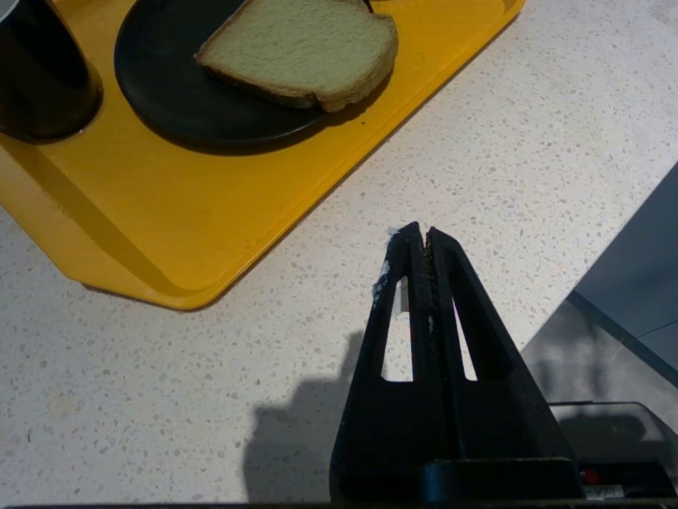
* **pixel (192, 382) camera distance:** 0.289 m
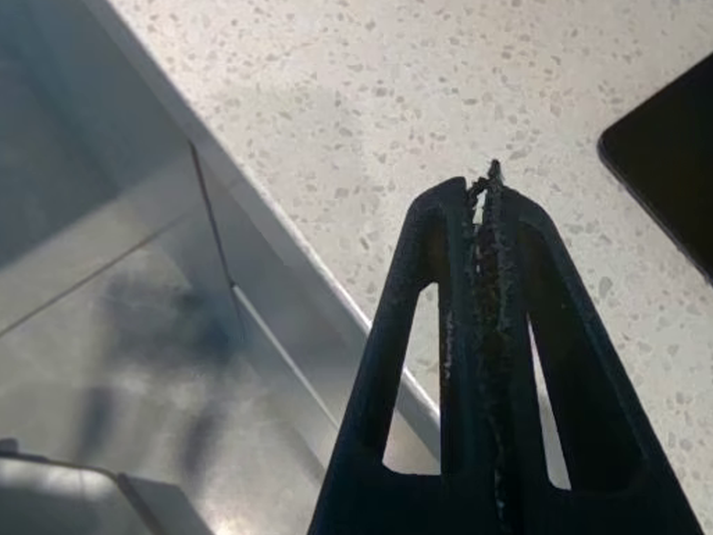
* **pixel (32, 97) camera distance:** 1.217 m
